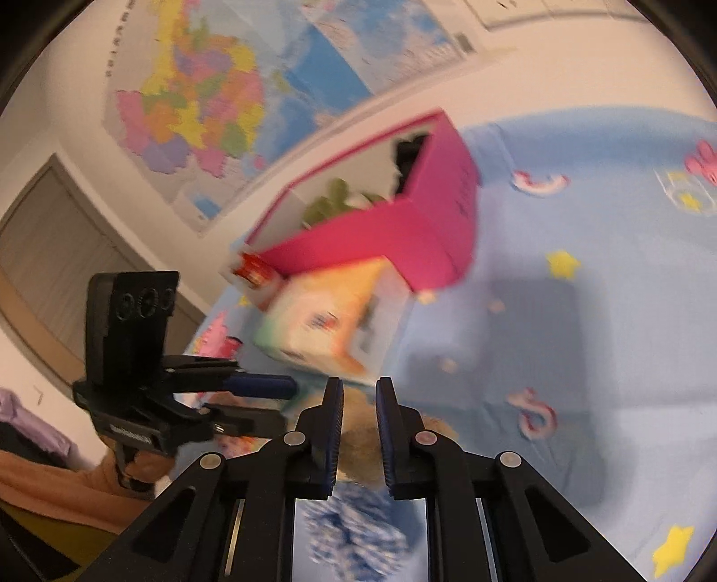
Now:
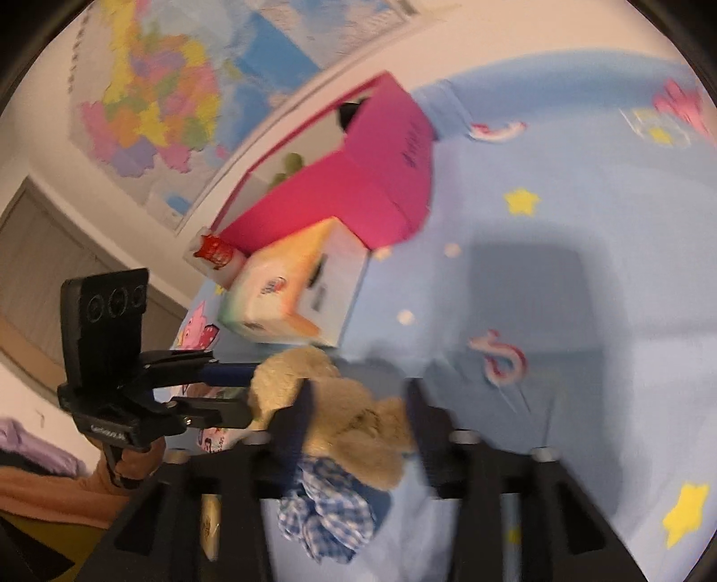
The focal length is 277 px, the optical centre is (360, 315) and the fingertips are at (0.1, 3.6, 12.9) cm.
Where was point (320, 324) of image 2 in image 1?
[366, 364]
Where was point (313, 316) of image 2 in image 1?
[361, 357]
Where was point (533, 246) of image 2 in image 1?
[570, 310]
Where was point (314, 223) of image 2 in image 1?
[362, 260]
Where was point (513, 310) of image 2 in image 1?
[548, 371]
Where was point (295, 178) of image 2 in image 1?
[352, 216]
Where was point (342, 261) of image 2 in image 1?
[389, 302]
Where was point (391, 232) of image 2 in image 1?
[436, 276]
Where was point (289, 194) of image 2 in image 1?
[342, 229]
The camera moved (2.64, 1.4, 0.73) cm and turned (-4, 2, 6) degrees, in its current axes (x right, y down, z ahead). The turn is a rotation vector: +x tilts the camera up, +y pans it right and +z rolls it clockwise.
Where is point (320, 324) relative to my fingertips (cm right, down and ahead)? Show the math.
Same point in image 1: (366, 364)
Lens distortion: small
Without the rotation = (366, 364) rotated by (4, -2, -6) degrees = (360, 344)
Disparity in x = 360 - 320 = 40 px
Pixels from centre = 360 - 360 = 0 px
Depth = (focal length * move right - pixels from centre * move ahead) / disparity = (277 * 2.64 - 0 * 0.73) / 40 = (731.28 - 0) / 40 = 731.28 / 40 = 18.3 cm
Right of the camera = (x - centre x) * depth / focal length = (320 - 360) * 18.3 / 277 = -2.6 cm
Down from the camera = (y - centre y) * depth / focal length = (324 - 315) * 18.3 / 277 = 0.6 cm
From the fingertips = (right, down, depth) - fingertips = (-2.6, 0.6, 18.3) - (0.1, 3.6, 12.9) = (-2.7, -3.0, 5.4) cm
Between the fingers? no
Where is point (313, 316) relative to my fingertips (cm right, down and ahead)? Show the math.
Same point in image 1: (361, 357)
Lens distortion: small
Without the rotation = (361, 357) rotated by (4, -2, -6) degrees = (355, 338)
Disparity in x = 355 - 313 = 42 px
Pixels from centre = 355 - 360 = -5 px
Depth = (focal length * move right - pixels from centre * move ahead) / disparity = (277 * 2.64 - (-5) * 0.73) / 42 = (731.28 - (-3.65)) / 42 = 734.93 / 42 = 17.5 cm
Right of the camera = (x - centre x) * depth / focal length = (313 - 360) * 17.5 / 277 = -3.0 cm
Down from the camera = (y - centre y) * depth / focal length = (316 - 315) * 17.5 / 277 = 0.1 cm
From the fingertips = (right, down, depth) - fingertips = (-3.0, 0.1, 17.5) - (0.1, 3.6, 12.9) = (-3.1, -3.5, 4.6) cm
Between the fingers? no
